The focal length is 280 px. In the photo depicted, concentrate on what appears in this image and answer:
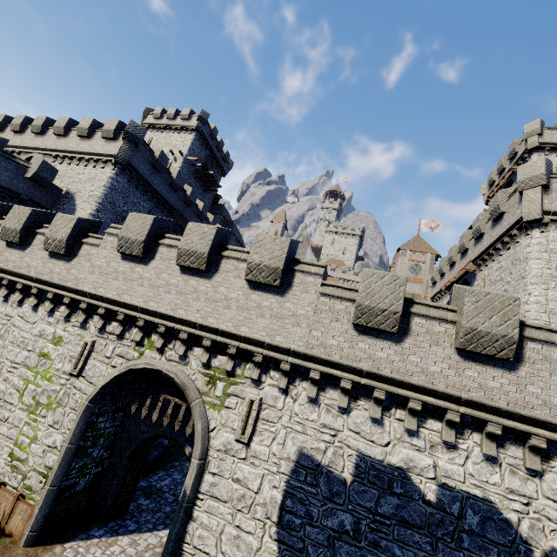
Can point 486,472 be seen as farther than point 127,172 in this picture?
No

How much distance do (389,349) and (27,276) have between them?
15.7 m

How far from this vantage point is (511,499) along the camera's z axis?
23.9 ft

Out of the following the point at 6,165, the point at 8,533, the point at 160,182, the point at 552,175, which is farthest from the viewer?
the point at 160,182

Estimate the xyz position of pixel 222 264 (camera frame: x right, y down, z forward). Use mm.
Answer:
(-2186, -559, 10844)

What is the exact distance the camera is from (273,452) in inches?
345

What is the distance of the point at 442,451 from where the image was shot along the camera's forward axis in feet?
26.0

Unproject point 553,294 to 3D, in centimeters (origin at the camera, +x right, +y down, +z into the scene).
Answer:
(1499, 88, 1516)

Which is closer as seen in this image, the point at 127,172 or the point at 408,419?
the point at 408,419

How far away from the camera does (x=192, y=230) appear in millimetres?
11031

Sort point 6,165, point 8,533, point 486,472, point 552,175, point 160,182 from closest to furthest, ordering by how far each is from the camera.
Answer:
point 486,472 → point 8,533 → point 552,175 → point 6,165 → point 160,182

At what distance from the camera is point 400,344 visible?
8.62 metres

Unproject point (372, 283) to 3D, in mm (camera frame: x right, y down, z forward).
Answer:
(3017, 153, 8898)

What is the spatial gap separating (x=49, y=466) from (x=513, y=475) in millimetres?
14905

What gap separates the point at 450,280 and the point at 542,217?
32.4 ft

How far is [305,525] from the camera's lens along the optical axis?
8.01 meters

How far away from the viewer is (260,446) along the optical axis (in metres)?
8.90

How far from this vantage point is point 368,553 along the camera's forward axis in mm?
7516

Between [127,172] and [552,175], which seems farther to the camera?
[127,172]

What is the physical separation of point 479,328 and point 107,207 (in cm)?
2666

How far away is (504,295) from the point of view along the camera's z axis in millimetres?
8000

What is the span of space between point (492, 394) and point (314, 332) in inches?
203

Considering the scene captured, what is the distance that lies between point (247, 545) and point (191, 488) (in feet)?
7.37
